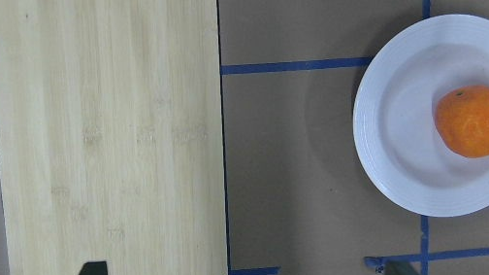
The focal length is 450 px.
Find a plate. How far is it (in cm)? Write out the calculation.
Pixel: (444, 52)
Edges: (434, 17), (434, 216)
Apparent size = 216 - 17 = 199 px
Physical size ≈ 22.1 cm
Distance = focal length · physical size / apparent size = 450 · 22.1 / 199 = 50.0 cm
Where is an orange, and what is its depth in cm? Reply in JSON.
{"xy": [474, 122], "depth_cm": 46.5}
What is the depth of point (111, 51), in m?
0.48
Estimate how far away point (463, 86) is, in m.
0.52
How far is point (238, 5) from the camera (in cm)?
49.5
